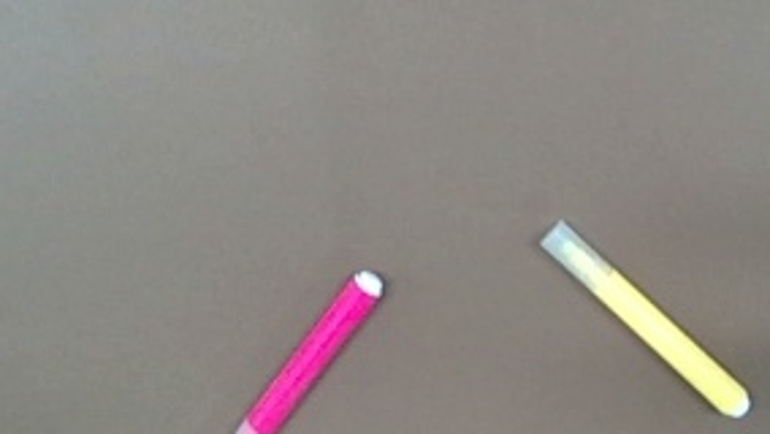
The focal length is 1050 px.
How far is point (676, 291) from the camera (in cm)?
51.5
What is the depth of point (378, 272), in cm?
51.5
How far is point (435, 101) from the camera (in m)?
0.50
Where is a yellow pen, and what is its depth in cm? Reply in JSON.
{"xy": [568, 245], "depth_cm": 50.3}
